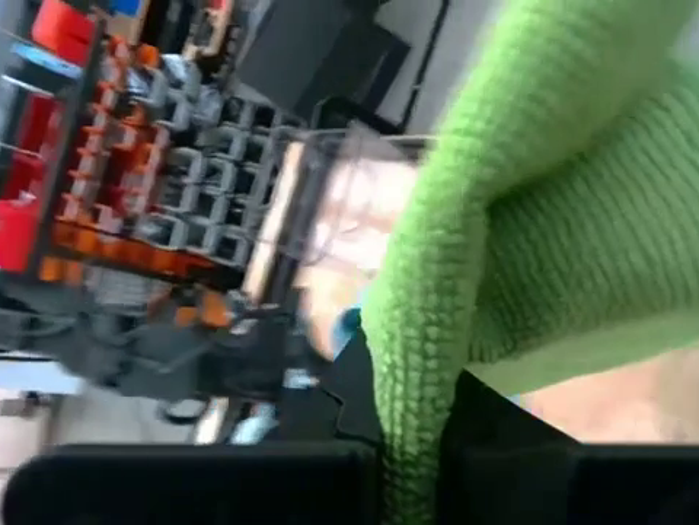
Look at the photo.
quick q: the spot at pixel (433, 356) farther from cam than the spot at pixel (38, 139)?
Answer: No
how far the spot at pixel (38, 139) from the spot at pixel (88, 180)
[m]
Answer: ~2.19 meters
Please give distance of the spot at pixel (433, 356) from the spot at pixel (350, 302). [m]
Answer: I'd say 0.54 meters.
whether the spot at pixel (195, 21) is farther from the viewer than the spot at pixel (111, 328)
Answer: Yes
